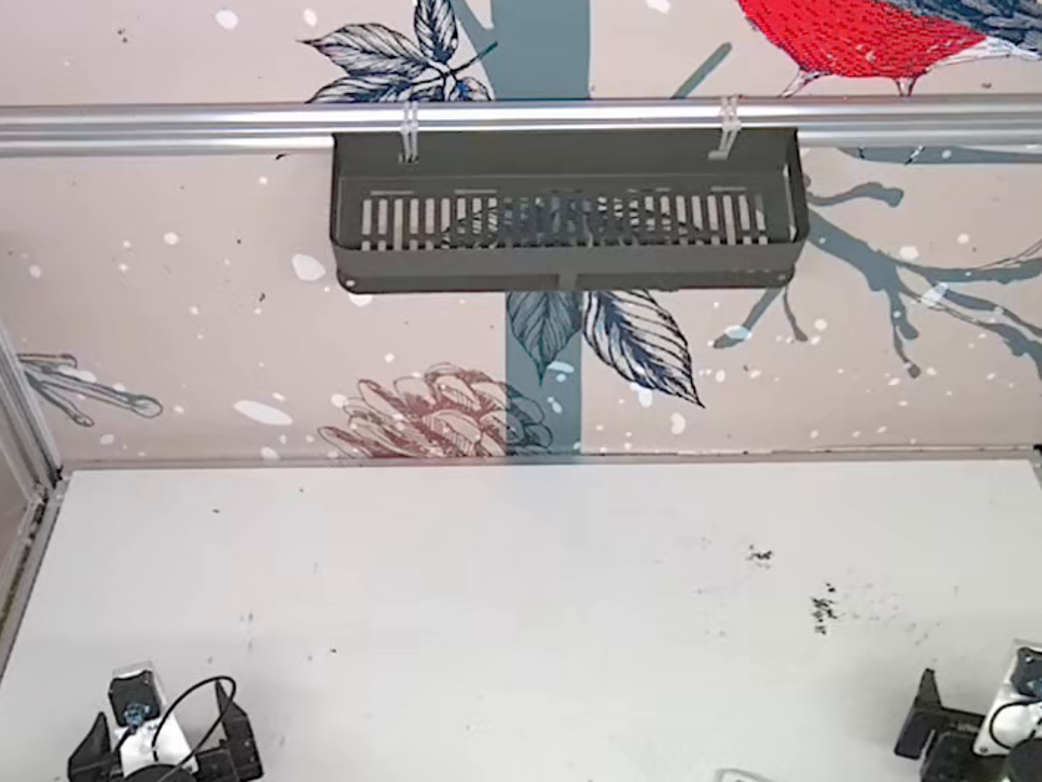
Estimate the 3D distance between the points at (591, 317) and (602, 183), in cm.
18.4
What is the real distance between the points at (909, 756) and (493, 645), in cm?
40.8
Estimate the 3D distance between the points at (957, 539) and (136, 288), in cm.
92.4
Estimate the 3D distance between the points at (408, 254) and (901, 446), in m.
0.67
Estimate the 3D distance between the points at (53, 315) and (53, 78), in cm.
27.4
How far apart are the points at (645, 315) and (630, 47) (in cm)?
29.2
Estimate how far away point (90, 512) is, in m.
1.23
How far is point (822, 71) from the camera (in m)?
0.96
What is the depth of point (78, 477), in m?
1.26
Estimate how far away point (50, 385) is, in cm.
122.5
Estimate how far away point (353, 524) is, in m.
1.22
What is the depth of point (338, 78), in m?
0.97
